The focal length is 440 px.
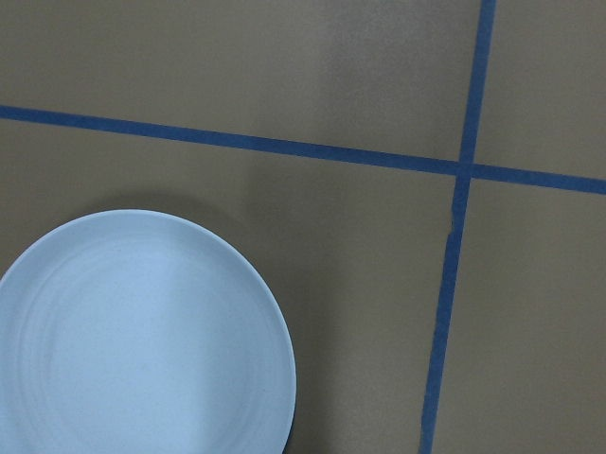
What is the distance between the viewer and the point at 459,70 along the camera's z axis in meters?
0.309

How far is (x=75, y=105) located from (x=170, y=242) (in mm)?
133

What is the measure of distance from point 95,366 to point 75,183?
0.139m

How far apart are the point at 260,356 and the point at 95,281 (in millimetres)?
136

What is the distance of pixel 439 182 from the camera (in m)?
0.309

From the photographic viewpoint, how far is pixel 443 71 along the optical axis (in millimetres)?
310

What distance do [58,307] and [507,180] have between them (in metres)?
0.338

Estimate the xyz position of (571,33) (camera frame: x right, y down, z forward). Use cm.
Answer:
(18.5, -13.3, 30.2)

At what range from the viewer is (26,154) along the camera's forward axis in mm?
339

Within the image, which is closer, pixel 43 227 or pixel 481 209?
pixel 481 209

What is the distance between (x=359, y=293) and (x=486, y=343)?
3.70 inches

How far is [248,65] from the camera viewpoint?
323mm

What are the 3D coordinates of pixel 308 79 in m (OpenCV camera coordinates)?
(0.003, -0.106, 0.319)

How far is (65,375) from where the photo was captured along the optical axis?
12.91 inches

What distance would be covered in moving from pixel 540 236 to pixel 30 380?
383 millimetres

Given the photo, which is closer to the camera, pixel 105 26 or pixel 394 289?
pixel 394 289

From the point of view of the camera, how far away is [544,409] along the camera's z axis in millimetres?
301

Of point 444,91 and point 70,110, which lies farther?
point 70,110

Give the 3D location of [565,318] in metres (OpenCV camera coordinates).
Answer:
(0.180, 0.064, 0.300)

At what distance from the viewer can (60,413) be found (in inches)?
12.86

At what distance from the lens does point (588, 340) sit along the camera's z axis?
0.299 meters
